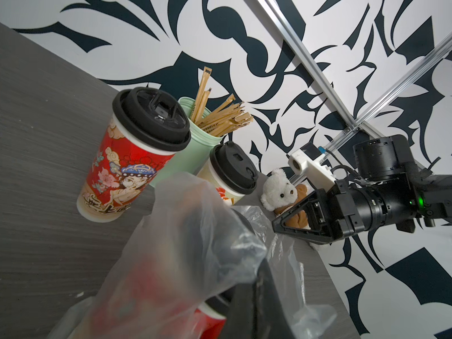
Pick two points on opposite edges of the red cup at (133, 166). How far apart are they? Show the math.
Physical span ≈ 18.7 cm
Opposite edges: (115, 219), (162, 90)
Span in the image = √((162 − 115)² + (219 − 90)²) = 137 px
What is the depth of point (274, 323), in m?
0.061
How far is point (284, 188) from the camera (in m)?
0.646
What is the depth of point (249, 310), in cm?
6.5
